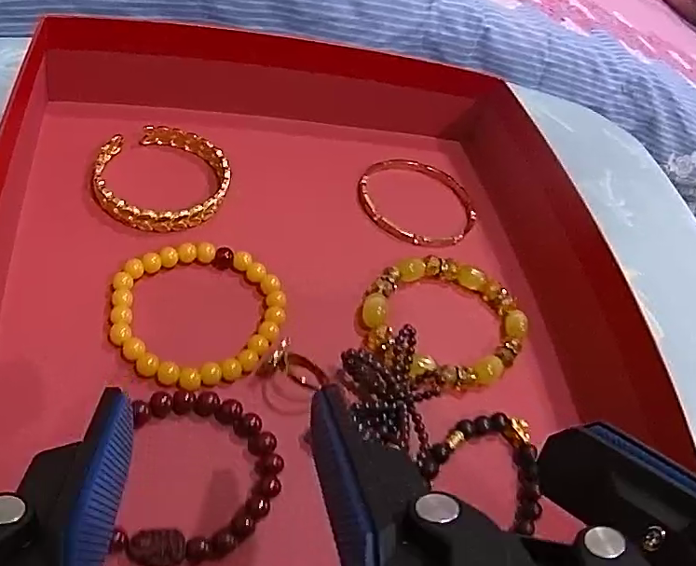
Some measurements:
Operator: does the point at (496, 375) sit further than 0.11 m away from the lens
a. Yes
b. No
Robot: a.
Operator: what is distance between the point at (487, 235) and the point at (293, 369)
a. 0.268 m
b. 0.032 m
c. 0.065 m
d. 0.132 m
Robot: d.
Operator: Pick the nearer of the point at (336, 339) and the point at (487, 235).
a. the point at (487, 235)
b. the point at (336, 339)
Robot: b.
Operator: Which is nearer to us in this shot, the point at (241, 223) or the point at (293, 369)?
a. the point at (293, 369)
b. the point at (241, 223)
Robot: a.
